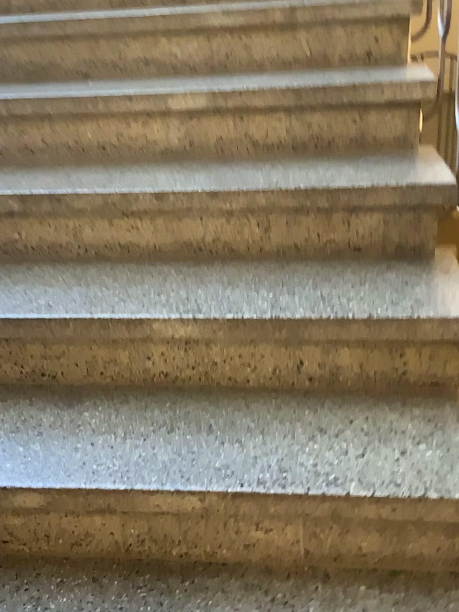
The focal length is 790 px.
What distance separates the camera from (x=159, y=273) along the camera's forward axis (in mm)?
1643

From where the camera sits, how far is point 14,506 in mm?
1363

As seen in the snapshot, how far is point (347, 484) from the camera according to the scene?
1.23 metres

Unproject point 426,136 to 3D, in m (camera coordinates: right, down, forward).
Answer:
(0.46, -0.40, 1.87)

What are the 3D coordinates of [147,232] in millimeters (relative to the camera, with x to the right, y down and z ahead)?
(-182, -164, 1745)

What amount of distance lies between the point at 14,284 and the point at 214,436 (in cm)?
56

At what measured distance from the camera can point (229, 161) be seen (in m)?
1.87

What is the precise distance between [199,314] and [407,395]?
413 millimetres

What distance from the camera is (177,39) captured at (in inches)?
87.0

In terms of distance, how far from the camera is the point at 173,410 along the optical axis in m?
1.46

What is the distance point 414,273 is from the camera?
1.60 meters

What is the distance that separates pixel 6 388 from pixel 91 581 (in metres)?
0.45

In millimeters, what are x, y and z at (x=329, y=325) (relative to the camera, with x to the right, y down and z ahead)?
(185, 35, 1472)

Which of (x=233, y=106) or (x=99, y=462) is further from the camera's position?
(x=233, y=106)

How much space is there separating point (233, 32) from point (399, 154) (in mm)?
680

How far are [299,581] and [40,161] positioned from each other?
1183 mm

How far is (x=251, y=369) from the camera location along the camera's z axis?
60.2 inches

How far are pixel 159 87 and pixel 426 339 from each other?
1032 mm

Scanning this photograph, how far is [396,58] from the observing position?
210 centimetres
